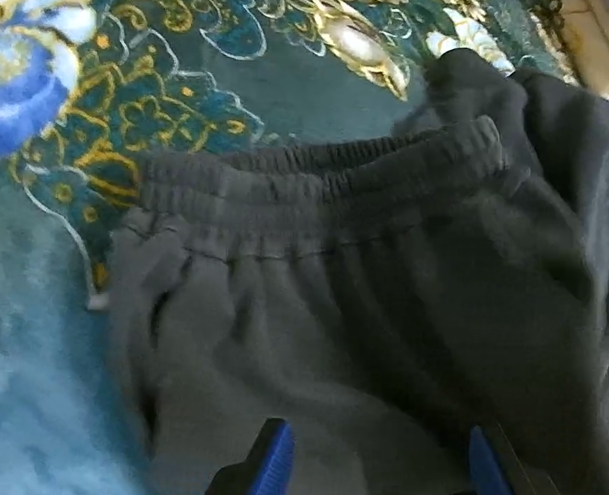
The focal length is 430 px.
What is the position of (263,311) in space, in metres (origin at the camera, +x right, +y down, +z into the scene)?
(-0.021, 0.032, 0.216)

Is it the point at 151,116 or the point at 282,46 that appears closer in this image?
the point at 151,116

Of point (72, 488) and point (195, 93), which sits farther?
point (195, 93)

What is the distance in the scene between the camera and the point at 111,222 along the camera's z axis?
0.209 meters

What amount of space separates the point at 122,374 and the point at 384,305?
0.136 m

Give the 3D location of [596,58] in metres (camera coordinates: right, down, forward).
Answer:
(0.590, -0.434, 0.689)

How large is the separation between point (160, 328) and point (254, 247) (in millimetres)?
65

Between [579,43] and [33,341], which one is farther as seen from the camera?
[579,43]

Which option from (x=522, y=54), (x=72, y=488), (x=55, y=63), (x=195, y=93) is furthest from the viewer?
(x=522, y=54)

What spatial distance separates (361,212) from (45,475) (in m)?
0.212

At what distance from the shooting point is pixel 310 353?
0.713 feet

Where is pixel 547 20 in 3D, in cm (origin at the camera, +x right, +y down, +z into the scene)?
(50.7, -53.6, 74.5)

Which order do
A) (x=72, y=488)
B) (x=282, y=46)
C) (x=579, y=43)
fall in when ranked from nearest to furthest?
(x=72, y=488), (x=282, y=46), (x=579, y=43)

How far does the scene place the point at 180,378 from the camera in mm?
183

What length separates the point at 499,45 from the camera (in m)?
0.552

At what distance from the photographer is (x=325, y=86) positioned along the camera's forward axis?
1.076 ft

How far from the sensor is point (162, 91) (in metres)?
0.248

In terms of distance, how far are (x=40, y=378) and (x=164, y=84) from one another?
0.185 meters

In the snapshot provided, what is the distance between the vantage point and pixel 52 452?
0.159m

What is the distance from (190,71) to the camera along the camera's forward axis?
0.265 m

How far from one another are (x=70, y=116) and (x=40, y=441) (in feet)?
0.559

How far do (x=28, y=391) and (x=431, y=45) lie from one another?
1.619ft

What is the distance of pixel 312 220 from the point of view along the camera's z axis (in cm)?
23.1
